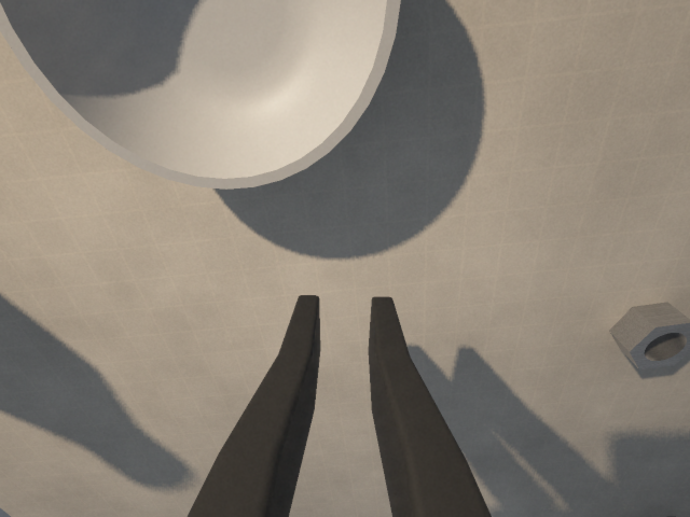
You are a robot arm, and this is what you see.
How far does the camera sit from the nut at pixel [649, 327]?
Answer: About 14.9 cm.
Point [93, 393] and point [166, 252]: which one is nearer to the camera?
Answer: Point [166, 252].
How far is the nut at pixel [649, 327] from point [55, 224]?
Answer: About 23.7 cm.
Answer this for the image: point [68, 1] closer to the camera than point [55, 224]? Write 1 for yes and 0 for no.
Answer: 1
What's the depth to point [537, 270]?
Answer: About 14.7 cm.
Depth of point [644, 346] from the viewer?
Answer: About 15.2 cm.
How far is point [50, 349] from me, looking through this camera?
Answer: About 16.3 cm.
Length of the straight line joining point [644, 346] and point [68, 1]?
Answer: About 22.8 cm.
